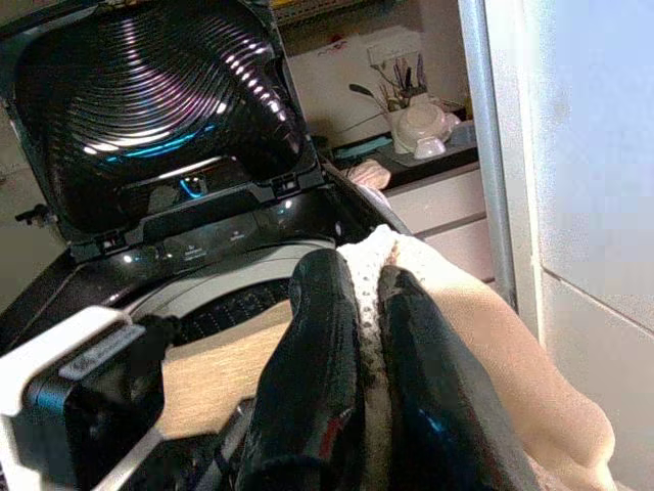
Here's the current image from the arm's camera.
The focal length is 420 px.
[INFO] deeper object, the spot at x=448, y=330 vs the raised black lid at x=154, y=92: The raised black lid at x=154, y=92.
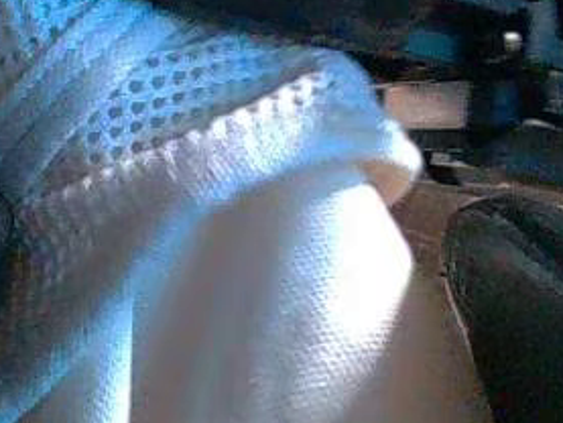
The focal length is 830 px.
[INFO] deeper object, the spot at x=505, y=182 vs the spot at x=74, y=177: The spot at x=505, y=182.
